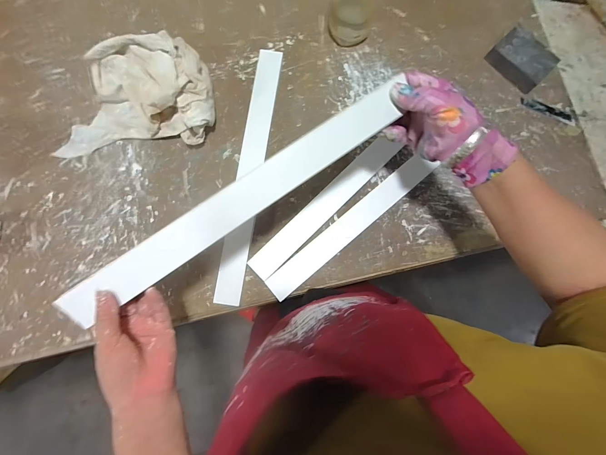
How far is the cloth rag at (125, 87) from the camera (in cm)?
42.1
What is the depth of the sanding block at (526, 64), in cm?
47.0
